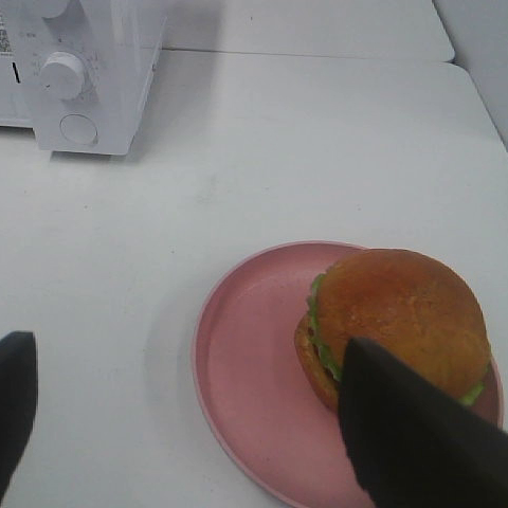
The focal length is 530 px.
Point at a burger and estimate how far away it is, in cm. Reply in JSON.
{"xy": [400, 319], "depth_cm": 29.3}
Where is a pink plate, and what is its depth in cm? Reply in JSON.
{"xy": [247, 392], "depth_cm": 36.3}
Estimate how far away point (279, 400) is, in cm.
35.9
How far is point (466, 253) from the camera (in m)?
0.458
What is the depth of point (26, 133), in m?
0.575
